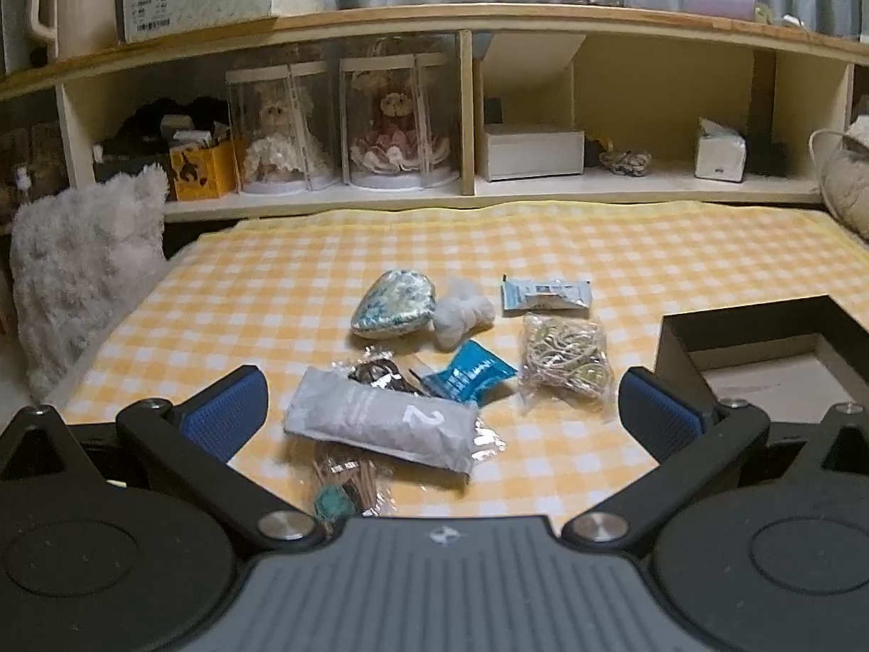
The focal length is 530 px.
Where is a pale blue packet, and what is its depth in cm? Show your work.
Position in the image: (544, 295)
Edges: (502, 296), (592, 296)
Apparent span = 592 − 502 = 90 px
Actual span ≈ 9.8 cm
Distance from the camera = focal length × actual span ÷ apparent span = 530 × 9.8 ÷ 90 = 57.7 cm
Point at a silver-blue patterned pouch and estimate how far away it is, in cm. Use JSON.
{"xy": [393, 306], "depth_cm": 49.7}
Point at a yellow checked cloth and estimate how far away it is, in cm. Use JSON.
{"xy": [316, 276], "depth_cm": 62.0}
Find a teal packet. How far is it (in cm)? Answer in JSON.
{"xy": [471, 372], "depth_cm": 44.7}
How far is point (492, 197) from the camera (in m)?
0.80
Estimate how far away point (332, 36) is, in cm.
70.9
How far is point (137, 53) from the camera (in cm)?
69.2
